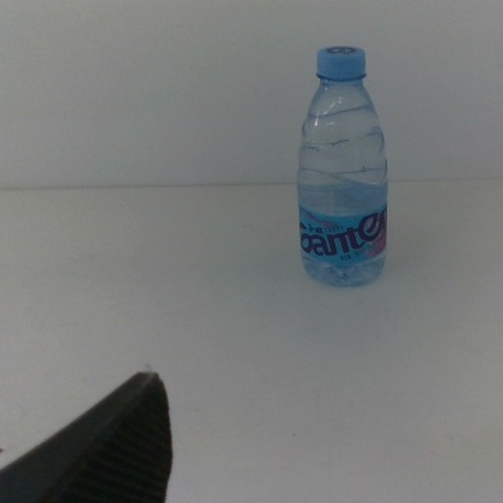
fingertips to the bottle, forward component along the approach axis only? 12.2 in
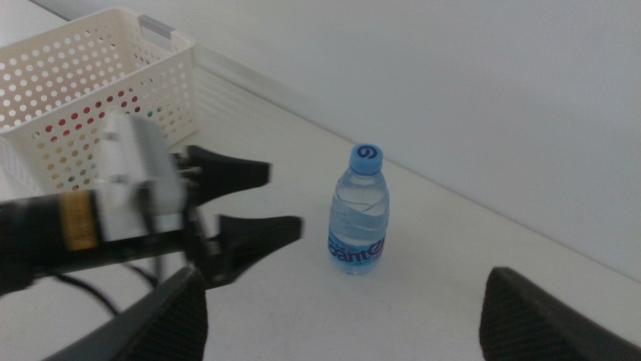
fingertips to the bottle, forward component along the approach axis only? 12.2 in
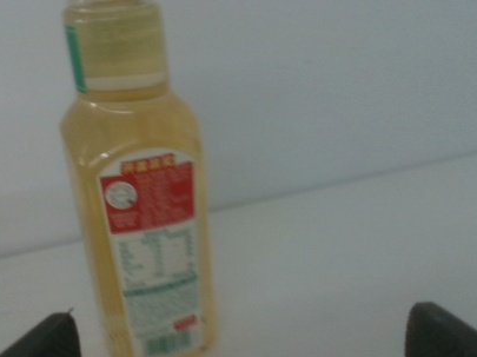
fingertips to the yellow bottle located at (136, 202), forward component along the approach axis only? 4.5 in
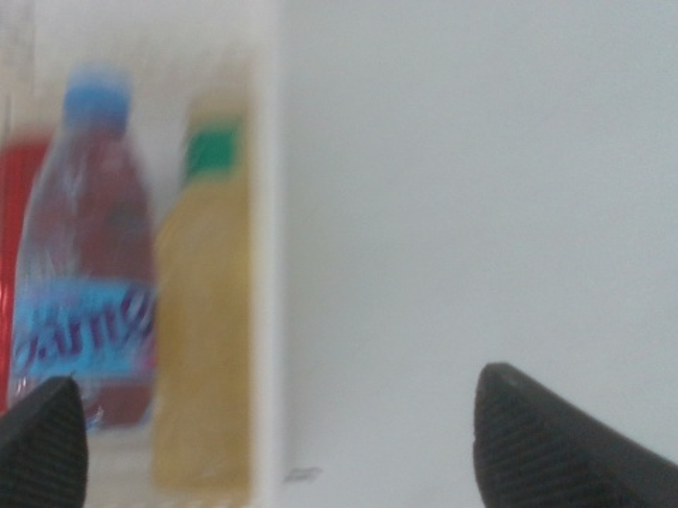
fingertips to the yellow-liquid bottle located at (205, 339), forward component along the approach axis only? 5.9 in
